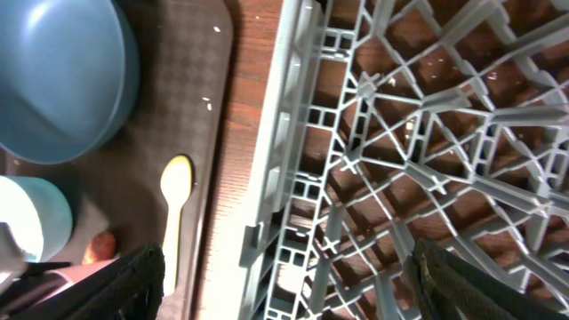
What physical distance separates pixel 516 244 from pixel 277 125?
225 millimetres

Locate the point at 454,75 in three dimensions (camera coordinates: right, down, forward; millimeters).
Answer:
(142, -69, 235)

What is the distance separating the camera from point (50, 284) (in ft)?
0.830

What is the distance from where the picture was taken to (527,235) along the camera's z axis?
229 mm

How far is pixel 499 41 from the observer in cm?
22.3

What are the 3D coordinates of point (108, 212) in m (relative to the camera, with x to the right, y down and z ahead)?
(-0.202, 0.063, 0.335)

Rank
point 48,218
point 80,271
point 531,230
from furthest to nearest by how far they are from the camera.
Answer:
1. point 48,218
2. point 80,271
3. point 531,230

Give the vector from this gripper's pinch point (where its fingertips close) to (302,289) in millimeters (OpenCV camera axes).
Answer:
(21, 93, 187)

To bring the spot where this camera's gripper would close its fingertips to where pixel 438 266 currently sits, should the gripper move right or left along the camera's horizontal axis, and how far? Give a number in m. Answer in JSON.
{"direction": "right", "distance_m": 0.041}

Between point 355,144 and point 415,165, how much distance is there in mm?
52

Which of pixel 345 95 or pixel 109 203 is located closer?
pixel 345 95

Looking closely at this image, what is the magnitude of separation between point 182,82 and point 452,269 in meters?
0.289

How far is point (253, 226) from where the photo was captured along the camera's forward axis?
189 mm

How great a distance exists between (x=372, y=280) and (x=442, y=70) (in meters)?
0.195

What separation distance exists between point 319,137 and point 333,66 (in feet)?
0.211

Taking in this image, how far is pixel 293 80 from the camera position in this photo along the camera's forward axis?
0.203 m

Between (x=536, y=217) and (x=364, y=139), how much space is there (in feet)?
0.475

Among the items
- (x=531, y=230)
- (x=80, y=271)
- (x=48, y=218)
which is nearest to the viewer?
(x=531, y=230)

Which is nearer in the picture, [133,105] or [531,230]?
[531,230]

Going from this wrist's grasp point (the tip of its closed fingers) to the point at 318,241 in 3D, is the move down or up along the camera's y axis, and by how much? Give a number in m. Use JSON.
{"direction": "down", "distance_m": 0.044}

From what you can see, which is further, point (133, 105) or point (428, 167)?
point (133, 105)

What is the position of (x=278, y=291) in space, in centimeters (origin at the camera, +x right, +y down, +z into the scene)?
(-0.3, 13.4, 29.0)

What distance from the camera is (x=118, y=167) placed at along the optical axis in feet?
1.067

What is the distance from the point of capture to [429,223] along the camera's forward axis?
0.830 ft

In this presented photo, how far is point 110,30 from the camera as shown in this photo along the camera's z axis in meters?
0.302

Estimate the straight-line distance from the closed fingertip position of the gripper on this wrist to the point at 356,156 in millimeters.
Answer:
170

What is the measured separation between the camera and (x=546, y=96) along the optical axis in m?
0.213
